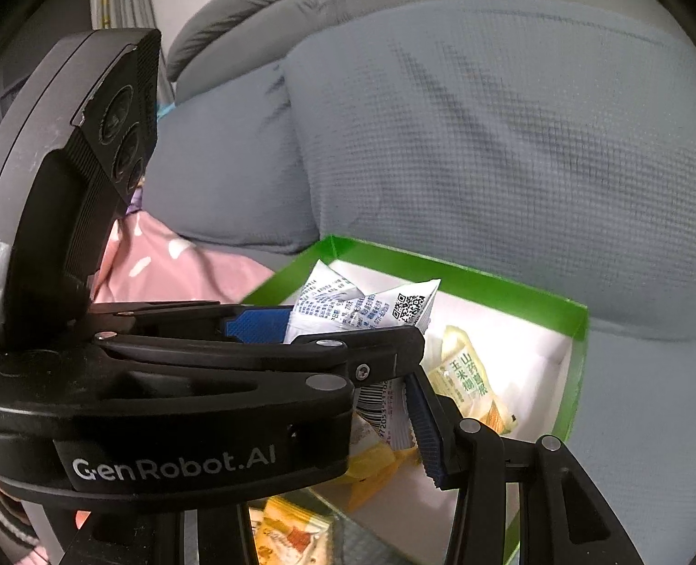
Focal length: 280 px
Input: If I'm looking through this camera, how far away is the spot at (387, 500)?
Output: 14.7cm
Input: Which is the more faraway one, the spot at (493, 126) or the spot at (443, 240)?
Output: the spot at (443, 240)
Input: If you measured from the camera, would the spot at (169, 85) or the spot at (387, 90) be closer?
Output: the spot at (387, 90)
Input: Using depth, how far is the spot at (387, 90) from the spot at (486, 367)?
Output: 27.1cm
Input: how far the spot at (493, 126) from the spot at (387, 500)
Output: 29.8cm
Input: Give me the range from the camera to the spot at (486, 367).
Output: 21.2cm
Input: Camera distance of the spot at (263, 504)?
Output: 14.3cm
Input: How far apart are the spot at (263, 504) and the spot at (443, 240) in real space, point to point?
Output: 27.9cm
